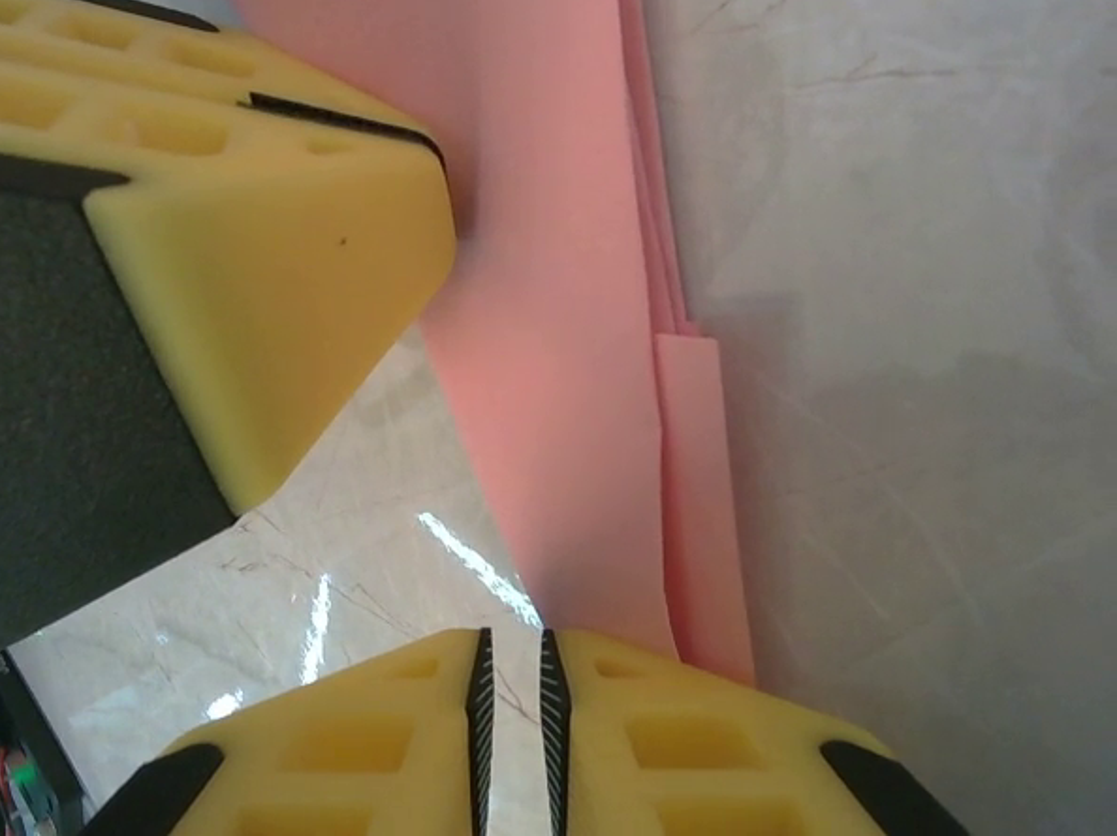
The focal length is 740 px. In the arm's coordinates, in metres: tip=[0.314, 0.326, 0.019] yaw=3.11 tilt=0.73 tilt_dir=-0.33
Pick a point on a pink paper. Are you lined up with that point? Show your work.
Pink paper: pixel (504, 38)
Going straight down, the gripper lands at: (561, 634)
Offset right in the picture ≈ -0.004 m
Offset up in the picture ≈ 0.074 m
Picture right, in the arm's axes = (cos(yaw), sin(yaw)) = (cos(3.11), sin(3.11)) = (-1.000, 0.032)
Picture up, in the arm's axes = (-sin(yaw), cos(yaw)) = (-0.032, -1.000)
Move = offset right × picture right + offset up × picture up = -0.004 × (-1.000, 0.032) + 0.074 × (-0.032, -1.000) = (0.002, -0.074) m
Target = tip + move = (0.314, 0.326) + (0.002, -0.074) = (0.316, 0.252) m
Distance to move = √(0.002² + (-0.074)²) = 0.074 m
Lined up (within 0.02 m)? 0.074 ≥ 0.02, so no
